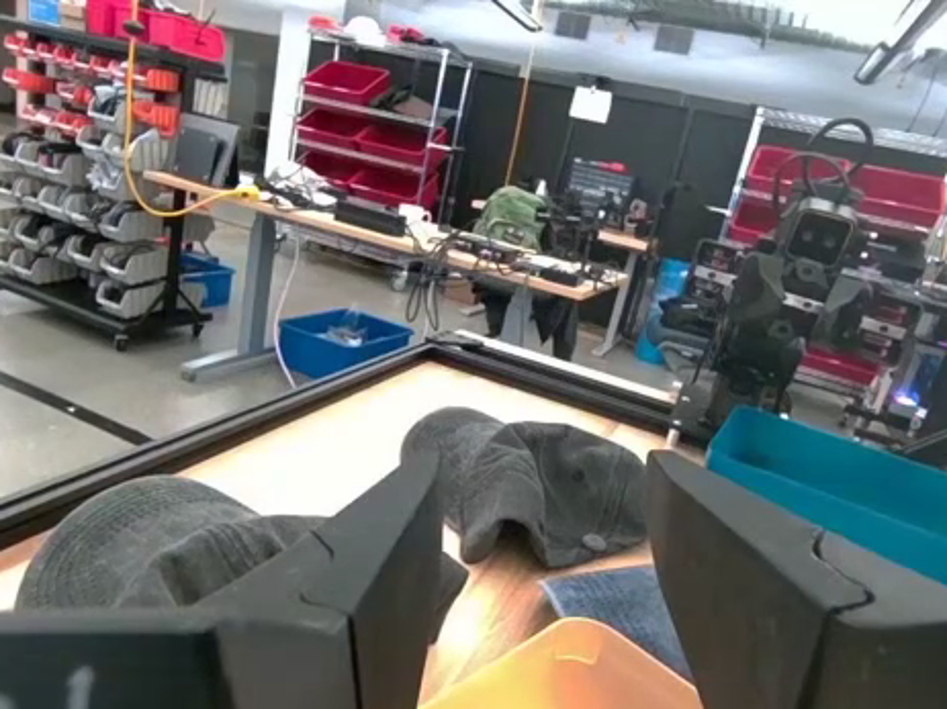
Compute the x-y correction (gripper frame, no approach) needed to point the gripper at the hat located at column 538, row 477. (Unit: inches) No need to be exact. 1 inch to the right and 7 inches down.
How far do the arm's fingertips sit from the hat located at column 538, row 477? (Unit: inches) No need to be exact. 15 inches.
